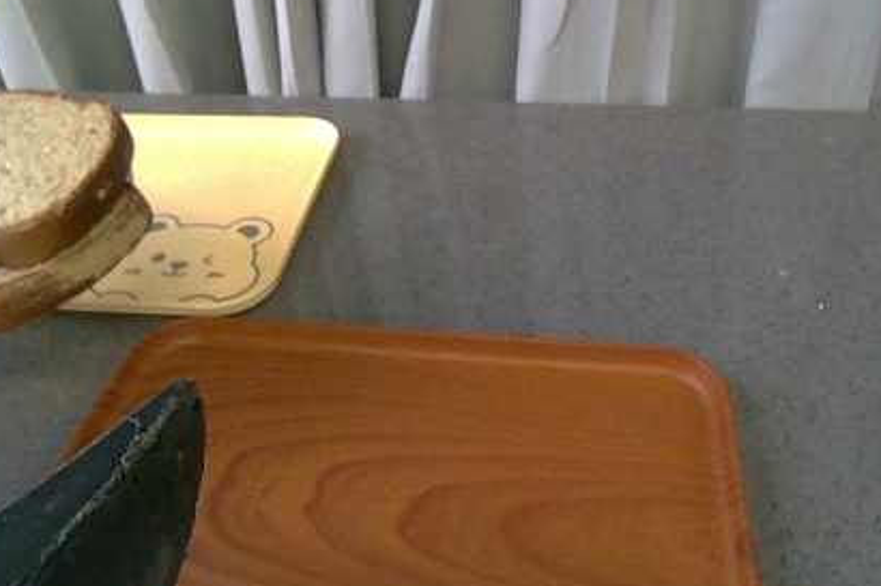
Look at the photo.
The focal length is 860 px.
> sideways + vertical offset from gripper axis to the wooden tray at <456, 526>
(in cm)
The gripper should go 2.2 centimetres left and 22.6 centimetres down.
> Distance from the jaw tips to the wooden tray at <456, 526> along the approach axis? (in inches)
6.8 inches along the approach axis.
